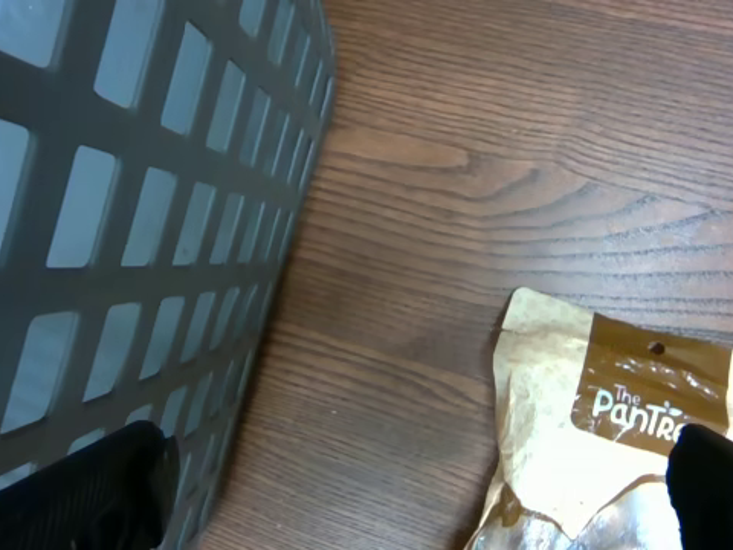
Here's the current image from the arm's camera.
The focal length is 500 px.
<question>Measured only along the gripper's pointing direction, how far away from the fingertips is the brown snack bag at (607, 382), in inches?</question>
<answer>Still 4.9 inches.</answer>
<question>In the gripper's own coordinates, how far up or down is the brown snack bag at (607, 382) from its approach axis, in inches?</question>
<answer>It's 3.2 inches down in the gripper's frame.</answer>
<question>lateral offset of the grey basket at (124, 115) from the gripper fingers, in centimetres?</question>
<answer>Just about 6.3 centimetres to the left.</answer>
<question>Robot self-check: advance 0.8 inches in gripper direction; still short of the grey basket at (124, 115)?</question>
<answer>yes</answer>
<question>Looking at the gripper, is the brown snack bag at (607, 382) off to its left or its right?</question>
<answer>I'm going with right.</answer>
